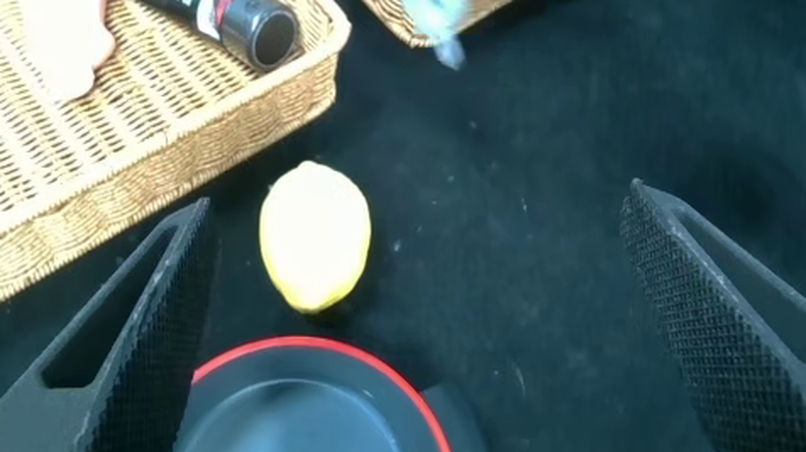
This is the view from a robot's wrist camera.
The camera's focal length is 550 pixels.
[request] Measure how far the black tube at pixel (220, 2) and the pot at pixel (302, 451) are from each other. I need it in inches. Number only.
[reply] 11.1
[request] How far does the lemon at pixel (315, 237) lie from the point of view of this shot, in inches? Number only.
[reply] 11.8
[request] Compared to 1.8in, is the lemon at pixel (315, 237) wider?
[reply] Yes.
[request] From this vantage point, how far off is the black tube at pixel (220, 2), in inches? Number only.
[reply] 14.0
